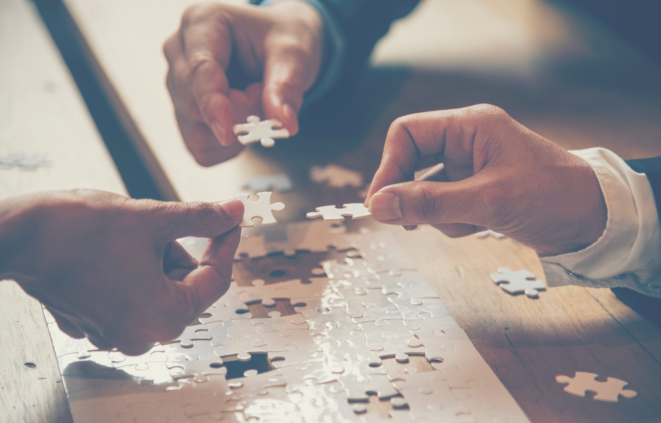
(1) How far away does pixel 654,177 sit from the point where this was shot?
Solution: Approximately 37.1 centimeters.
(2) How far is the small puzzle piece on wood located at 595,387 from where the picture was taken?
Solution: Approximately 34.5 centimeters.
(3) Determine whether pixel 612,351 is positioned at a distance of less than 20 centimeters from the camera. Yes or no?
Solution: No.
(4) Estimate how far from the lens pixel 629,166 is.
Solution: Approximately 37.9 centimeters.
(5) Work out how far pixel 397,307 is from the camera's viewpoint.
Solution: Approximately 38.9 centimeters.
